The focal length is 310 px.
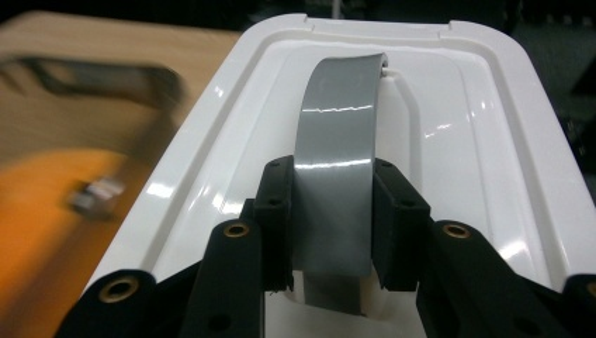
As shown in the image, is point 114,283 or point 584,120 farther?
point 584,120

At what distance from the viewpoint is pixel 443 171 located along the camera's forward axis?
0.153 metres

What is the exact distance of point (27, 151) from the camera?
1.096ft

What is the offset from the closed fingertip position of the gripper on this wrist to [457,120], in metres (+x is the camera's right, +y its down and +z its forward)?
(0.084, -0.034, 0.064)

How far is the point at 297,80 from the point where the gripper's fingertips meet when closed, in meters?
0.108

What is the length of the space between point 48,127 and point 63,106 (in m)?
0.040

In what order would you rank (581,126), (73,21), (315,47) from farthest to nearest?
(581,126)
(73,21)
(315,47)

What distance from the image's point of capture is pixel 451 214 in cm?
12.9

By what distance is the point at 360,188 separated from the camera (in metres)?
0.090

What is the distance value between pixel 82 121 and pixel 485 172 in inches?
16.32

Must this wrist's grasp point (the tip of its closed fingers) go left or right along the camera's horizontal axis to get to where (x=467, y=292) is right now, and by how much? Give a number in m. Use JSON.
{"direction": "right", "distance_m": 0.021}

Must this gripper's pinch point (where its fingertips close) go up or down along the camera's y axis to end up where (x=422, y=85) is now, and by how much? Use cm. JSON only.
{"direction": "up", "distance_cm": 6.0}

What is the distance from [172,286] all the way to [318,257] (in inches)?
1.76

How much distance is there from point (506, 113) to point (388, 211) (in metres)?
0.142

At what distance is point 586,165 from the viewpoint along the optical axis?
3.413ft

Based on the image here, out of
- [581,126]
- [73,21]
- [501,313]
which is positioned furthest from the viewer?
[581,126]

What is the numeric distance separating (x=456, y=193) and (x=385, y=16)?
38.05 inches

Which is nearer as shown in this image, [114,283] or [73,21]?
[114,283]

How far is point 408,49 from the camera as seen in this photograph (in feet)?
0.709

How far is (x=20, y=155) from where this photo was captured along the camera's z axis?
0.330 metres

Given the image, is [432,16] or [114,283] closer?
[114,283]

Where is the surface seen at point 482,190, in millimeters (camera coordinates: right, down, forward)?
(85, 10, 139)

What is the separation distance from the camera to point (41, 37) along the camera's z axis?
51.8 cm

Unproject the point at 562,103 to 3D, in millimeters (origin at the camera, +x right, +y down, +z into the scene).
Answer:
(1097, -269, 1253)

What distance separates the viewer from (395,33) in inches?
8.57

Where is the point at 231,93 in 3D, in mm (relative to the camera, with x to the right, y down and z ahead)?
(-40, -46, 186)
